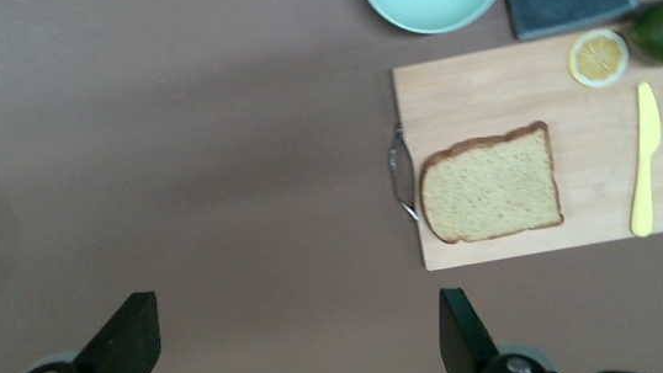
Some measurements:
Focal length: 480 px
**If a robot told to pick up whichever of the plain brown-crusted slice at (486, 188) or the lemon slice at (598, 53) is on the right grabbed the wrong one, which did it grab?
[A] the lemon slice [B] the plain brown-crusted slice**
[B]

**Which side of the lemon slice at (598, 53) would I tap, right or left as seen in the image, to move it farther from the plain brown-crusted slice at (486, 188)?
[A] right [B] left**
[B]

